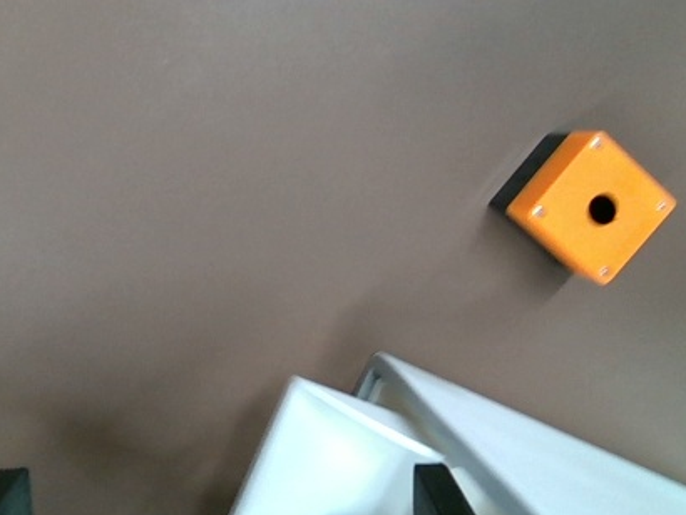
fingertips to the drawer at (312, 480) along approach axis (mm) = 240
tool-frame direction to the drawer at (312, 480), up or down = down
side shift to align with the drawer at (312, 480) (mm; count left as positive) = -43
